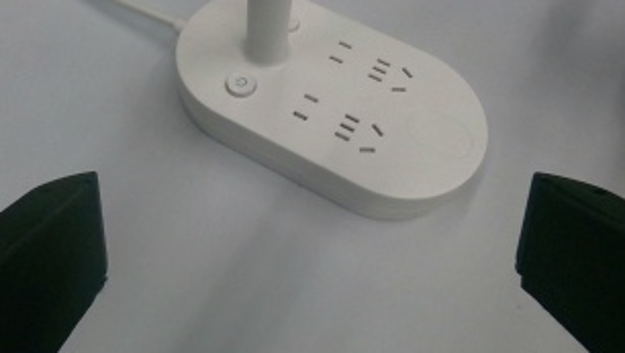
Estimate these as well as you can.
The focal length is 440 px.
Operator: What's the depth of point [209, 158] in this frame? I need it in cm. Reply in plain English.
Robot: Estimated at 24.6 centimeters.
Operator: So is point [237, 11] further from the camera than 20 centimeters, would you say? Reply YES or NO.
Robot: YES.
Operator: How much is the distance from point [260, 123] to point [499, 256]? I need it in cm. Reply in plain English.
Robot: I get 14.5 centimeters.
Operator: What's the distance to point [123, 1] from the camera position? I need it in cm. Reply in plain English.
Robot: It's about 27.1 centimeters away.
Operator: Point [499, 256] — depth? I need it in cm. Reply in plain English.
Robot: Point [499, 256] sits about 24.8 centimeters away.
